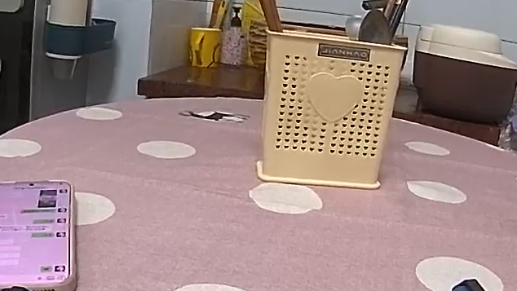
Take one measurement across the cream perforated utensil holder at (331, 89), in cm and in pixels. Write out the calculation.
Real span: about 13.5 cm
Opposite edges: (263, 104), (391, 114)
Span in pixels = sqrt((391 - 263)^2 + (114 - 104)^2) = 128 px
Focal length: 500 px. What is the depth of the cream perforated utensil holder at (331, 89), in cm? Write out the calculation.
Distance = focal length * real span / span in pixels = 500 * 13.5 / 128 = 52.7 cm
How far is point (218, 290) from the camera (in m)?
0.314
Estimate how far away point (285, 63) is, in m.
0.487
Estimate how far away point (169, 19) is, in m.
1.224
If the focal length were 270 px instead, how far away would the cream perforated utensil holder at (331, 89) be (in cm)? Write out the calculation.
Distance = focal length * real span / span in pixels = 270 * 13.5 / 128 = 28.5 cm
